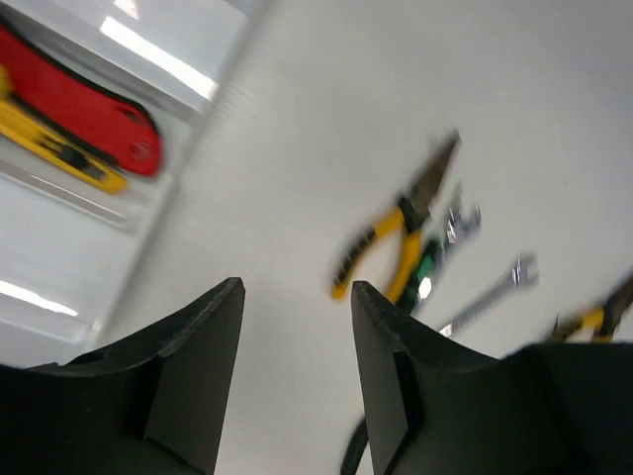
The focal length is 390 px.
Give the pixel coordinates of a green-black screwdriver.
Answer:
[428,266]

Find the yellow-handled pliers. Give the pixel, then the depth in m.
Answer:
(408, 256), 0.298 m

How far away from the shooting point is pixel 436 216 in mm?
314

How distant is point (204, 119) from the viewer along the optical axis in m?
0.255

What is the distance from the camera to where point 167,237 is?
26.1cm

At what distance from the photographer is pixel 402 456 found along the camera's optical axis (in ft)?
0.254

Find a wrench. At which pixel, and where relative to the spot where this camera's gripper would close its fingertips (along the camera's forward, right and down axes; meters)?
(460, 220), offset (0.171, 0.128, -0.037)

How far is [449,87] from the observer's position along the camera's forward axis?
0.299m

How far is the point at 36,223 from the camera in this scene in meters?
0.236

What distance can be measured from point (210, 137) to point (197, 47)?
0.056 metres

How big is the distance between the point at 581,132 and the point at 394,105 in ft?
0.608

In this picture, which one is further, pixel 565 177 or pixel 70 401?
pixel 565 177

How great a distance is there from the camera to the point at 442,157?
304mm

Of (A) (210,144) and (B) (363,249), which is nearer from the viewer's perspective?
(A) (210,144)

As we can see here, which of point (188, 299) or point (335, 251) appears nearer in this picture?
point (188, 299)

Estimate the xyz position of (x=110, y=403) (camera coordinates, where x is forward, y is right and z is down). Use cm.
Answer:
(5.4, -2.9, 2.3)

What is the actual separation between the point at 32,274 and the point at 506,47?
0.383 m

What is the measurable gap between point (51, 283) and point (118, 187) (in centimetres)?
7.5

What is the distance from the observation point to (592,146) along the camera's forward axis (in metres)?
0.347

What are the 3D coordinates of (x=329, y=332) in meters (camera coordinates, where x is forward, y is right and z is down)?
(0.306, 0.014, 0.070)
